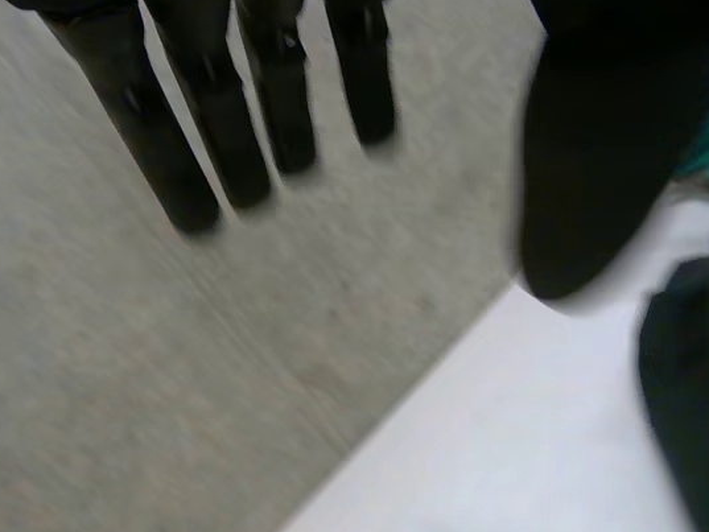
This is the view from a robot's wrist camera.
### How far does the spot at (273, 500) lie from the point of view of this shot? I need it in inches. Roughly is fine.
24 in

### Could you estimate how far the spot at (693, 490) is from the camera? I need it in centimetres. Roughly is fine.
27 cm

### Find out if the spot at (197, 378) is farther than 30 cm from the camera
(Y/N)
Y

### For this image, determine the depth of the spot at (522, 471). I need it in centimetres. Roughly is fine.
40 cm

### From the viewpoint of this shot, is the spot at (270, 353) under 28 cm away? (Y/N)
N

